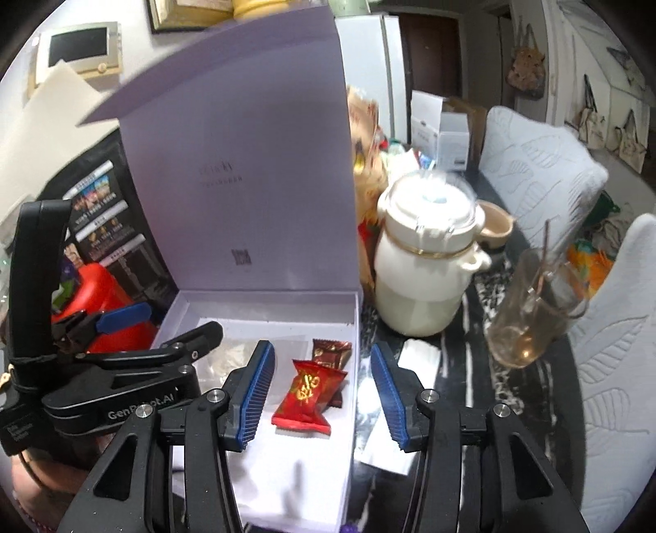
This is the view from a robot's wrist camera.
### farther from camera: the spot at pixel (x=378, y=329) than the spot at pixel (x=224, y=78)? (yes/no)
yes

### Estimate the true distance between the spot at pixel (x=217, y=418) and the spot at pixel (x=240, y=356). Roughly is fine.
20 centimeters

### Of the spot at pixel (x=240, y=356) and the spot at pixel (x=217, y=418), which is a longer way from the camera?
the spot at pixel (x=240, y=356)

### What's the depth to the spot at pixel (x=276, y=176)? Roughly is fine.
18 centimeters

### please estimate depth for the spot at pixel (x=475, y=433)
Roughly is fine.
6 centimeters

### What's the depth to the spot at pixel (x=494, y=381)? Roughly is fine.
21 centimeters

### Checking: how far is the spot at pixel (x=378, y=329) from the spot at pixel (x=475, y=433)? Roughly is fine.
22 centimeters

